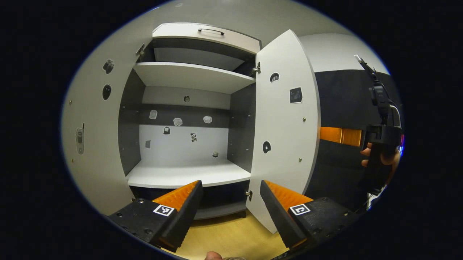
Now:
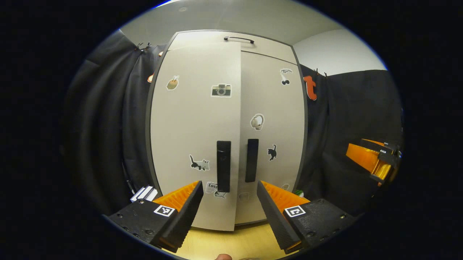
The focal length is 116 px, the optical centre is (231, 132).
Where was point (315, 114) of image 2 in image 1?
hidden
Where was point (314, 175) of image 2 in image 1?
hidden
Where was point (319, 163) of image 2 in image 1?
hidden
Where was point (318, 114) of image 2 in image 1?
hidden
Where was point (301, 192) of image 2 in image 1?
hidden
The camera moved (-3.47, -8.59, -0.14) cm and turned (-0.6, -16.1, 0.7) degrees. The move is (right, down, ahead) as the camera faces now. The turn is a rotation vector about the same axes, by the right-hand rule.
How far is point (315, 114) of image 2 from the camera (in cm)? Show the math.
Same point in image 1: hidden, so can't triangulate
Depth by eye ≈ 83.5 cm
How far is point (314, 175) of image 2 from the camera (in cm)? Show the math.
Same point in image 1: hidden, so can't triangulate
Depth by eye ≈ 91.4 cm
